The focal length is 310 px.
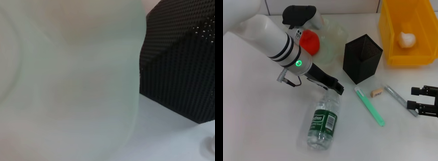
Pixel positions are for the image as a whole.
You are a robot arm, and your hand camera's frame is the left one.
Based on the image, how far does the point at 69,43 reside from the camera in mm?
210

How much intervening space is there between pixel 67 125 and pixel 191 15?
0.091 metres

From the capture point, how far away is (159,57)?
0.181 metres

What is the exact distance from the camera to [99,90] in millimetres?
174

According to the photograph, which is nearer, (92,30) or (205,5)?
(205,5)

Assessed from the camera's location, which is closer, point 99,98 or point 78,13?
point 99,98

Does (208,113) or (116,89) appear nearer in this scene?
(116,89)

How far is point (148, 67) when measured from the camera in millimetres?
195

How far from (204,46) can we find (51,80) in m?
0.099

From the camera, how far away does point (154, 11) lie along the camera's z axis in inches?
9.41

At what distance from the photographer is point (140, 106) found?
225 mm

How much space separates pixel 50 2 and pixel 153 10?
0.082 metres

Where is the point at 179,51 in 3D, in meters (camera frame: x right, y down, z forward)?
(0.040, -0.016, 0.169)

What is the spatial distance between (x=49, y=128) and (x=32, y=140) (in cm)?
1.2

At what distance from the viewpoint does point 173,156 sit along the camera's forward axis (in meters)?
0.221

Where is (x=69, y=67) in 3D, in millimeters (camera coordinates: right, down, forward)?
(-25, -9, 201)

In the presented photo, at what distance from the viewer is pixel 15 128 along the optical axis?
0.615 ft

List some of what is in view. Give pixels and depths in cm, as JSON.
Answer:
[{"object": "pen holder", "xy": [212, 66], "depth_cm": 16.9}, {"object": "fruit plate", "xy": [86, 76], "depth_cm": 18.6}]
